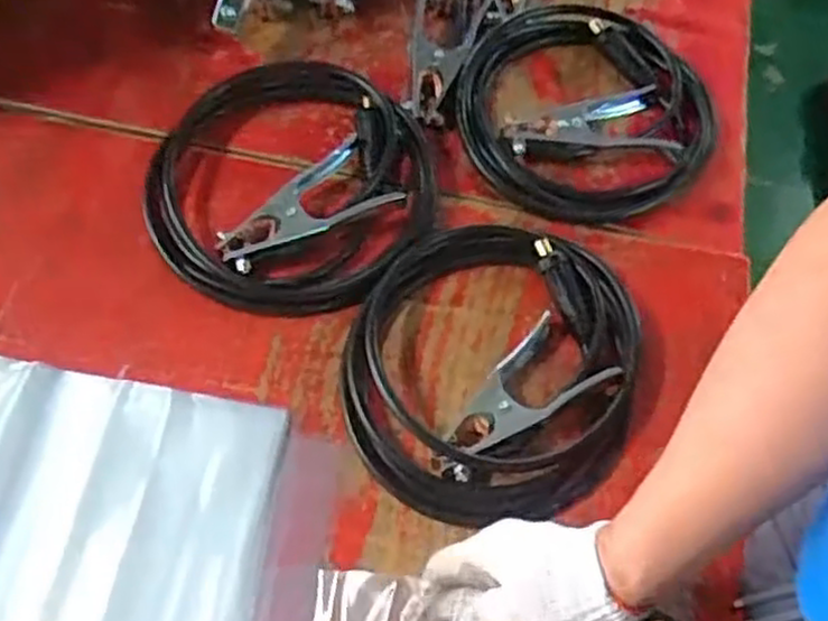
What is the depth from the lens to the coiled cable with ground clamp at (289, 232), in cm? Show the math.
Edges: (144, 188), (436, 188)
Physical size parallel to the image plane ≈ 25.9 cm
Size in the image = 436 − 144 = 292 px
Focal length ≈ 830 px
Distance = focal length × physical size / size in the image = 830 × 25.9 / 292 = 73.6 cm
